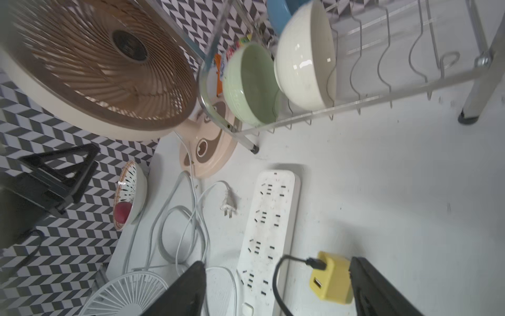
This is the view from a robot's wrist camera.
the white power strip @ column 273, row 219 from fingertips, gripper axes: Right by 1.7 cm, down by 9.9 cm, forward by 13.6 cm
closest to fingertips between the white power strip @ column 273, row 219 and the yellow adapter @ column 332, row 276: The yellow adapter
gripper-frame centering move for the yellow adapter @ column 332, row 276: Right by 6.8 cm, down by 8.4 cm
